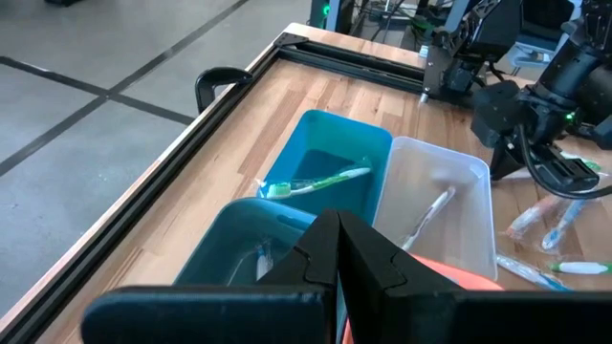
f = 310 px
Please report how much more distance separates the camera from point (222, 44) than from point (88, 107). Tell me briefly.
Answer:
by 65.6 cm
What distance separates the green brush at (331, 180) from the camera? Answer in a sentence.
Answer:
The green brush at (331, 180) sits about 40.0 cm away.
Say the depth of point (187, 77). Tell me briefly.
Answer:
About 208.0 cm from the camera.
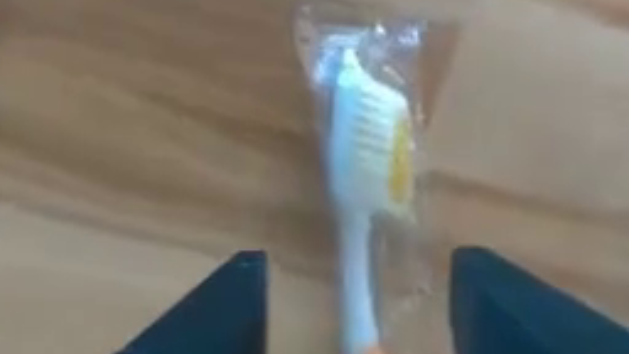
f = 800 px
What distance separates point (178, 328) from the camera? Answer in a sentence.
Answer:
Point (178, 328) sits about 8.0 cm away.
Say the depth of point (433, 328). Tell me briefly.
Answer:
About 20.3 cm from the camera.
